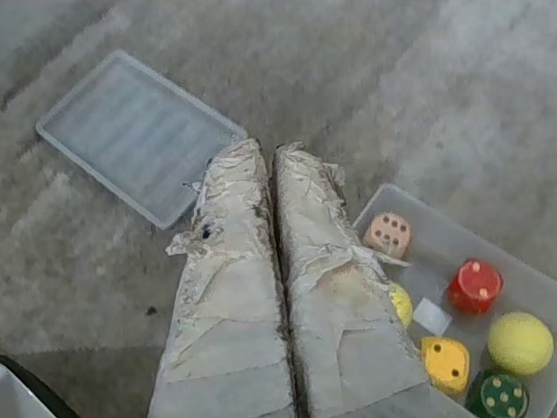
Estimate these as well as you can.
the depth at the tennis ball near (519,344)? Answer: 645 millimetres
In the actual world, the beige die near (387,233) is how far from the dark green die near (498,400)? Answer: 210 millimetres
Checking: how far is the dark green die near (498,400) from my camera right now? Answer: 625 millimetres
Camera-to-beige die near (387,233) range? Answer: 703 millimetres
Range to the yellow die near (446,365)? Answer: 637 millimetres
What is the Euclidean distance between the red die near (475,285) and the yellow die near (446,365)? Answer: 98 millimetres
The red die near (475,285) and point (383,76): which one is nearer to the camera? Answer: the red die near (475,285)
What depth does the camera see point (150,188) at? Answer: 789 millimetres
